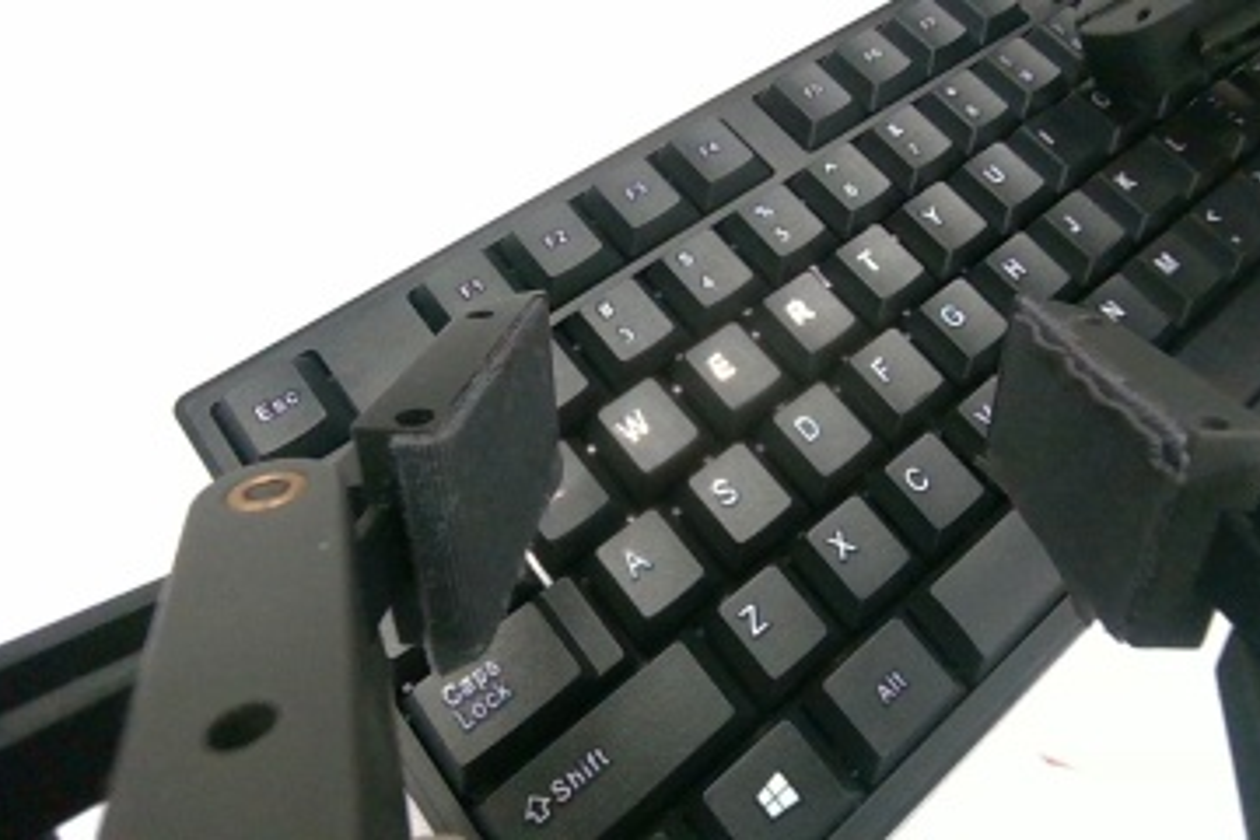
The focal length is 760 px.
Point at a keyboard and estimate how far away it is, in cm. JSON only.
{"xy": [792, 610], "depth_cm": 12.1}
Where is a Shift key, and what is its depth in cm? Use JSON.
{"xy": [617, 761], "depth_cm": 11.0}
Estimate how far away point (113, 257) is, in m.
0.16
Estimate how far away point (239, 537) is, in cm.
6.6
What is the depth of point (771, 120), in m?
0.17
